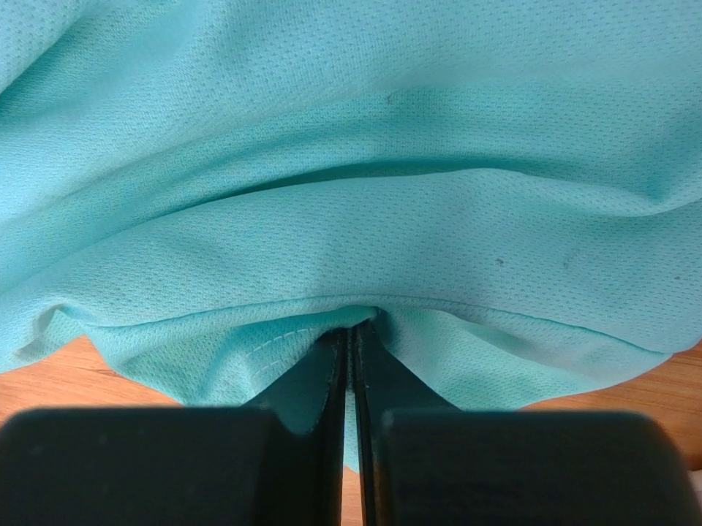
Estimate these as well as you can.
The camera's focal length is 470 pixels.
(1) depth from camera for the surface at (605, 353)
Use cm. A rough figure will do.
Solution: 14cm
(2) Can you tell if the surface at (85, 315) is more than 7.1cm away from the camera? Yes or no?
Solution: Yes
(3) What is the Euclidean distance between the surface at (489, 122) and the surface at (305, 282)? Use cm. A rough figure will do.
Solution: 6cm
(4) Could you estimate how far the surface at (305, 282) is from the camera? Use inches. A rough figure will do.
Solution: 5in
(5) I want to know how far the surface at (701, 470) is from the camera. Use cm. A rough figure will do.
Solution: 17cm
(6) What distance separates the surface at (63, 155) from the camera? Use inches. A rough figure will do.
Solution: 4in
